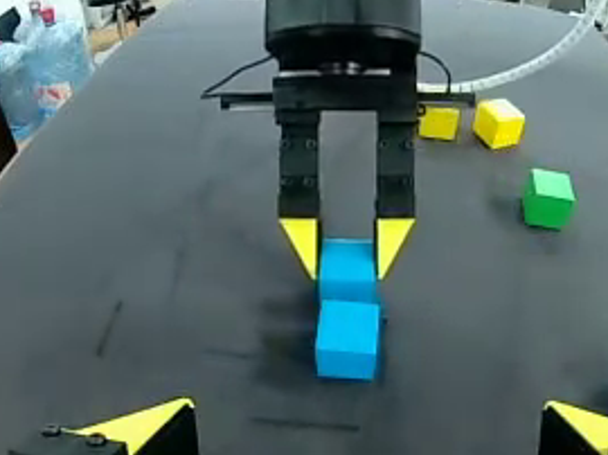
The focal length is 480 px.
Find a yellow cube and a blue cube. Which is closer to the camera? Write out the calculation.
Yellow cube: at (496, 118), depth: about 37.6 cm
Blue cube: at (347, 338), depth: about 22.9 cm
Compare the depths: 22.9 < 37.6
Closer to the camera: blue cube
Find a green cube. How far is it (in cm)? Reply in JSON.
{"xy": [552, 192], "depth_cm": 31.4}
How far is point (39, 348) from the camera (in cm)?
23.6
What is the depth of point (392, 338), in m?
0.26
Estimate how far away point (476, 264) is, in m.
0.30
